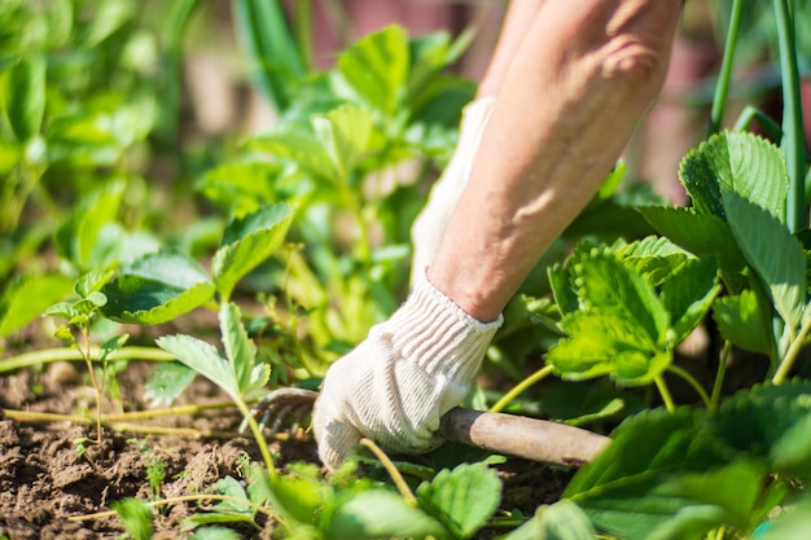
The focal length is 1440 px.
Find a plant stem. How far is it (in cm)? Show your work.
Location: (174, 501)
Opposite edges: (68, 519), (267, 509)
Apparent size = √((267 − 68)² + (519 − 509)²) = 199 px
Actual size ≈ 14.4 cm
Distance from the camera = focal length × actual size ÷ apparent size = 1440 × 14.4 ÷ 199 = 104.2 cm
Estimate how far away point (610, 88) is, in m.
0.936
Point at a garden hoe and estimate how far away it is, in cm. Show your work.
Location: (468, 430)
Opposite edges: (258, 404), (605, 446)
Apparent size = √((605 − 258)² + (446 − 404)²) = 350 px
Actual size ≈ 25.0 cm
Distance from the camera = focal length × actual size ÷ apparent size = 1440 × 25.0 ÷ 350 = 102.9 cm
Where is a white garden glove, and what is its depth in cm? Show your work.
Location: (400, 378)
Opposite edges: (320, 456), (470, 316)
Apparent size = √((470 − 320)² + (456 − 316)²) = 205 px
Actual size ≈ 15.1 cm
Distance from the camera = focal length × actual size ÷ apparent size = 1440 × 15.1 ÷ 205 = 106.1 cm
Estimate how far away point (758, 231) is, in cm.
100.1
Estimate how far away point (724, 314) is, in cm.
101.3
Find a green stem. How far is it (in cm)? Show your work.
Location: (258, 438)
Opposite edges: (237, 398), (275, 477)
Apparent size = √((275 − 237)² + (477 − 398)²) = 88 px
Actual size ≈ 6.2 cm
Distance from the camera = focal length × actual size ÷ apparent size = 1440 × 6.2 ÷ 88 = 101.5 cm
